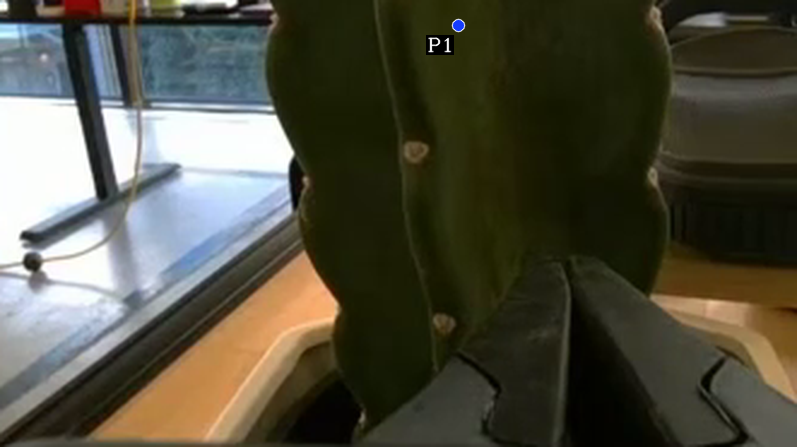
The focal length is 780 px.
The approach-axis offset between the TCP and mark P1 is 0.8 centimetres.
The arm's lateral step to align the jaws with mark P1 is 1.2 centimetres left.
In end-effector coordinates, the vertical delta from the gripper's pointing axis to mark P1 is 3.6 centimetres up.
